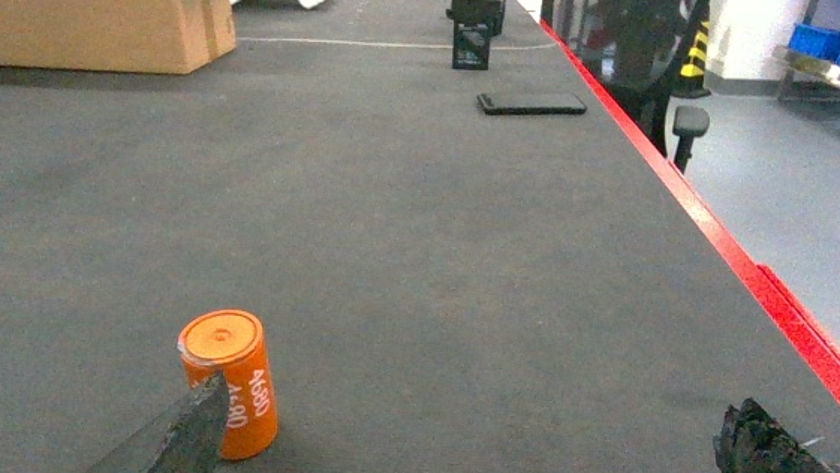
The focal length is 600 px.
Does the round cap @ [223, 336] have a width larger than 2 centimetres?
Yes.

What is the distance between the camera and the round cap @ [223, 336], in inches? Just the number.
13.1

